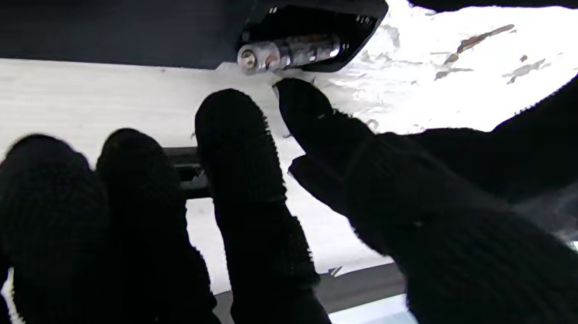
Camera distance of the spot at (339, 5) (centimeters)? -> 14.4cm
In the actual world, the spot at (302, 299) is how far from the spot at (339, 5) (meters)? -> 0.094m
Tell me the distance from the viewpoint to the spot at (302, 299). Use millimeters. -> 106mm
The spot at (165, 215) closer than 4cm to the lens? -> No
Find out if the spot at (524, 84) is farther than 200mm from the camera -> Yes
